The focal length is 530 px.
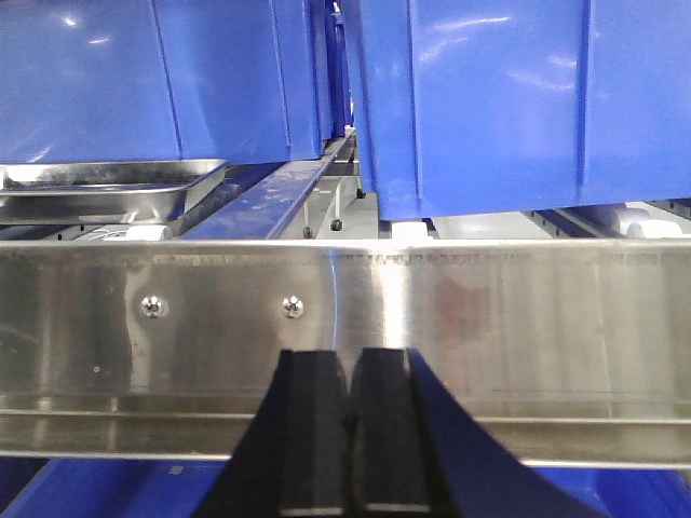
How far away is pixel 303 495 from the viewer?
0.071 meters

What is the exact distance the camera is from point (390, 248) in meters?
0.230

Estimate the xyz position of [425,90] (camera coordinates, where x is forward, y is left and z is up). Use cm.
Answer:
(32.1, -4.8, 9.1)

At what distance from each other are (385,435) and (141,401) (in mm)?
180

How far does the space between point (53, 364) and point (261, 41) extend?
33.3cm

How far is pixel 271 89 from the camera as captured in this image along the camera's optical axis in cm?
48.1

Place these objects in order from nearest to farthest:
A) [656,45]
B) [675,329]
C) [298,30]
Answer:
[675,329], [656,45], [298,30]

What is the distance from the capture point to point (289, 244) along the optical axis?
0.223 metres

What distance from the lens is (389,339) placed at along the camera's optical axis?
0.227m

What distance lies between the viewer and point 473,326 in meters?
0.227

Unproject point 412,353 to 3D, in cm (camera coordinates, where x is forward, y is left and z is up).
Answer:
(11.6, -1.4, -2.4)

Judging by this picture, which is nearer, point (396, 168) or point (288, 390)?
point (288, 390)

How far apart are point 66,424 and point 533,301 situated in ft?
0.695

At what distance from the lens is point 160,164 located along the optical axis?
19.87 inches

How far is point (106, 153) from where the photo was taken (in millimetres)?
512

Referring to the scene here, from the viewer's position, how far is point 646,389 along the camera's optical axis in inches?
9.00

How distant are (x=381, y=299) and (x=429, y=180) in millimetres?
130

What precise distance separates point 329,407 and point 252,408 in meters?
0.156

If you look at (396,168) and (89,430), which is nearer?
(89,430)

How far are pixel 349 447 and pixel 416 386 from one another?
21mm

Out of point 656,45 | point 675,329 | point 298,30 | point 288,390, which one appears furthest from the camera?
point 298,30

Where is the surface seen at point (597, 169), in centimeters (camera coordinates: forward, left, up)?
(33.1, -15.5, 4.4)

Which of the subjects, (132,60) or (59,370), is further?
(132,60)
